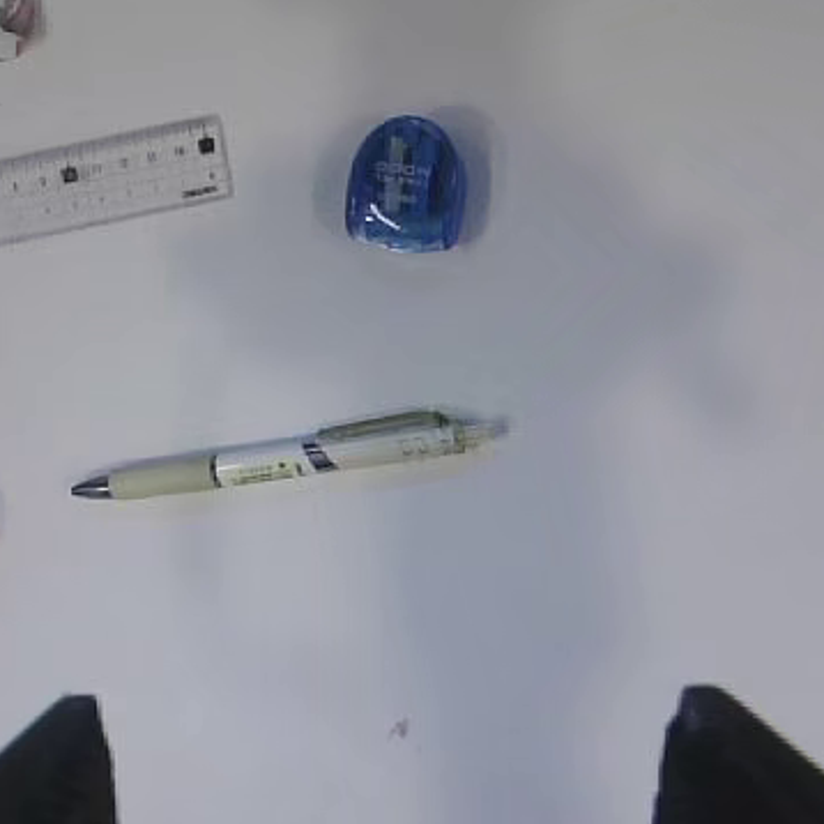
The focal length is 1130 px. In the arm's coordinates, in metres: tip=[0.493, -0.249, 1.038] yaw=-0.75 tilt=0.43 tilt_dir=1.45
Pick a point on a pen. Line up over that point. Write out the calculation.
Pen: at (417, 436)
Where the gripper would land: (564, 499)
Offset right in the image ≈ -0.046 m
Offset up in the image ≈ 0.020 m
Image right, in the arm's axes = (cos(yaw), sin(yaw)) = (cos(-0.75), sin(-0.75)) = (0.732, -0.682)
Image up, in the arm's axes = (-sin(yaw), cos(yaw)) = (0.682, 0.732)
Move = offset right × image right + offset up × image up = -0.046 × (0.732, -0.682) + 0.020 × (0.682, 0.732) = (-0.020, 0.046) m
New position = tip + move = (0.493, -0.249) + (-0.020, 0.046) = (0.473, -0.203) m
Distance to move = √((-0.020)² + 0.046²) = 0.050 m
Lined up before moving (within 0.02 m)? 0.050 ≥ 0.02, so no
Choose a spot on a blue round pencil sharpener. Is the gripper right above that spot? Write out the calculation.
Blue round pencil sharpener: at (408, 178)
Where the gripper would land: (564, 499)
Offset right in the image ≈ -0.048 m
Offset up in the image ≈ 0.101 m
Image right, in the arm's axes = (cos(yaw), sin(yaw)) = (cos(-0.75), sin(-0.75)) = (0.732, -0.682)
Image up, in the arm's axes = (-sin(yaw), cos(yaw)) = (0.682, 0.732)
Move = offset right × image right + offset up × image up = -0.048 × (0.732, -0.682) + 0.101 × (0.682, 0.732) = (0.034, 0.107) m
New position = tip + move = (0.493, -0.249) + (0.034, 0.107) = (0.527, -0.142) m
Distance to move = √(0.034² + 0.107²) = 0.112 m
Lined up (within 0.02 m)? 0.112 ≥ 0.02, so no
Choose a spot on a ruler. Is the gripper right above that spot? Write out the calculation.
Ruler: at (166, 166)
Where the gripper would land: (564, 499)
Offset right in the image ≈ -0.138 m
Offset up in the image ≈ 0.112 m
Image right, in the arm's axes = (cos(yaw), sin(yaw)) = (cos(-0.75), sin(-0.75)) = (0.732, -0.682)
Image up, in the arm's axes = (-sin(yaw), cos(yaw)) = (0.682, 0.732)
Move = offset right × image right + offset up × image up = -0.138 × (0.732, -0.682) + 0.112 × (0.682, 0.732) = (-0.025, 0.176) m
New position = tip + move = (0.493, -0.249) + (-0.025, 0.176) = (0.468, -0.073) m
Distance to move = √((-0.025)² + 0.176²) = 0.178 m
Lined up (within 0.02 m)? 0.178 ≥ 0.02, so no
